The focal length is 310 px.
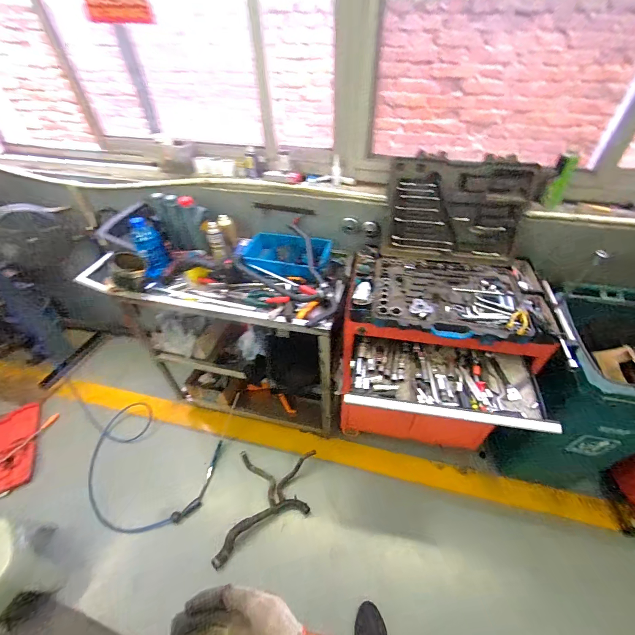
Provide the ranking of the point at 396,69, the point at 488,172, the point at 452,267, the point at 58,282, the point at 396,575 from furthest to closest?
the point at 58,282 > the point at 396,69 > the point at 396,575 > the point at 452,267 > the point at 488,172

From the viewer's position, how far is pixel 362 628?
1.201 m

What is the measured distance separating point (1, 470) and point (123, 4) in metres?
2.104

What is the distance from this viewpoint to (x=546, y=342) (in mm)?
970

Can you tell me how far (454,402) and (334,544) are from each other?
0.982 metres

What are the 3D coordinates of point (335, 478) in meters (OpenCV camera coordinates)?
(0.089, 0.807, 1.527)

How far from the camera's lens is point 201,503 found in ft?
4.971

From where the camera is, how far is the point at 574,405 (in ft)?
4.156

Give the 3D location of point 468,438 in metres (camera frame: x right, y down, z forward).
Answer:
(0.783, 0.634, 1.571)

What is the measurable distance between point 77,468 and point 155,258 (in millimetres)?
1245

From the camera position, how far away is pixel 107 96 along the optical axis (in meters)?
1.534

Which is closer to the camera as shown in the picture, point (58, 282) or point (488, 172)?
point (488, 172)

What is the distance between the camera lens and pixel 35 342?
2069 mm

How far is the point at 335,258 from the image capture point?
1366 mm

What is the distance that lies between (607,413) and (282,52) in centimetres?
241.1

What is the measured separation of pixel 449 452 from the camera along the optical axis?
1629 millimetres

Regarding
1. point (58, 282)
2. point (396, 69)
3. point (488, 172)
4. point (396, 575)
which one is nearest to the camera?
point (488, 172)

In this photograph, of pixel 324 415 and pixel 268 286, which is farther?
pixel 324 415

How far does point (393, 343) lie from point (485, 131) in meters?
1.455

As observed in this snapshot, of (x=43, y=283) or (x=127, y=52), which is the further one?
(x=43, y=283)

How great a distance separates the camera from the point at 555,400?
1.369 m

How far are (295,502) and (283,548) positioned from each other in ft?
0.611

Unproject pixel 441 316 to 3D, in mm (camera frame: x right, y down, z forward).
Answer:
(412, 1, 1020)
